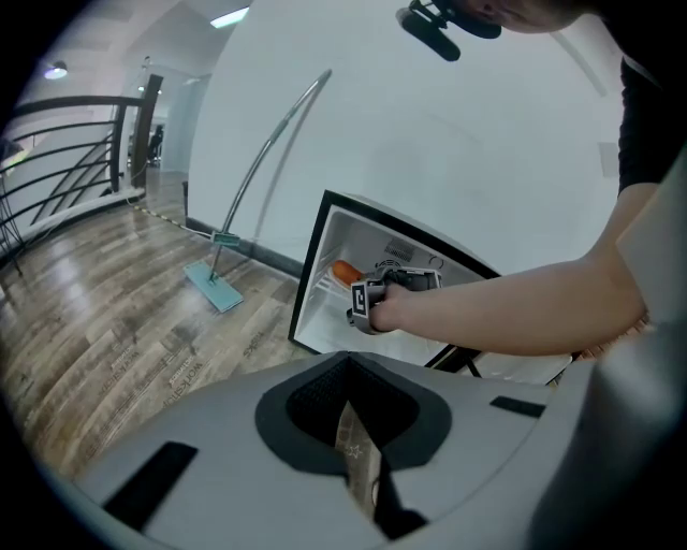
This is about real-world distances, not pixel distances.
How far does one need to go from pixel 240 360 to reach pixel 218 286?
0.333 metres

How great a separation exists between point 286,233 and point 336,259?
35.8 cm

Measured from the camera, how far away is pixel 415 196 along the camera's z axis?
0.569 m

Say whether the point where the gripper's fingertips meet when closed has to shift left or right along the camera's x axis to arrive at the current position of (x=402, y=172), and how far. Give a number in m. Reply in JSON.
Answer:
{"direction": "right", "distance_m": 0.207}

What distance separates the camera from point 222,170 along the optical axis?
2.032ft

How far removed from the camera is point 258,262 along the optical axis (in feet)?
2.594

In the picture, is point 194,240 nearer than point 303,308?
No

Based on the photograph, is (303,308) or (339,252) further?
(339,252)

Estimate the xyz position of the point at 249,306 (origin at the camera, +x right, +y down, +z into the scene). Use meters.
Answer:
(-0.364, 0.126, 0.561)

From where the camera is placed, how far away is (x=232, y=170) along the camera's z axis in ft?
2.019

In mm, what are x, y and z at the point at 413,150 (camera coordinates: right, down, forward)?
(257, -461, 500)

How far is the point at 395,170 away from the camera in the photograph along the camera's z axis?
543 millimetres

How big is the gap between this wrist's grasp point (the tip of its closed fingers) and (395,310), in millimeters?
119

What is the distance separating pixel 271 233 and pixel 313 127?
19.84 inches

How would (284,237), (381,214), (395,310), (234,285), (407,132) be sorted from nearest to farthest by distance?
(395,310)
(381,214)
(407,132)
(234,285)
(284,237)

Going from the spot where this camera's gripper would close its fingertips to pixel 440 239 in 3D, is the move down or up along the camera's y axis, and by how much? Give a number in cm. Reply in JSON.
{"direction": "up", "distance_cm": 11.4}

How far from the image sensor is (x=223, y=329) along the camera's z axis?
1.473ft

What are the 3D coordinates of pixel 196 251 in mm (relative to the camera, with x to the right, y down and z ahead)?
(-776, -113, 674)

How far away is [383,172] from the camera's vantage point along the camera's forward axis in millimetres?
554

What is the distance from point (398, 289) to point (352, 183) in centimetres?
51.4

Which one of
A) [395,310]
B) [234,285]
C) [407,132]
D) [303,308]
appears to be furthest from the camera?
[234,285]

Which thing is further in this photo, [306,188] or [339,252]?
[306,188]

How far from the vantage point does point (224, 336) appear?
0.431 meters

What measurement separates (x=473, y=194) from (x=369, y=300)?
66.4 centimetres

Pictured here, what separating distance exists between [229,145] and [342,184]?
61.1cm

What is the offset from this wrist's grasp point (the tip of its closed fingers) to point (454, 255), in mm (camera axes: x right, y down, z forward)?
(188, -87, 150)

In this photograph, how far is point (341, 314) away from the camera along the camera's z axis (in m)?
0.608
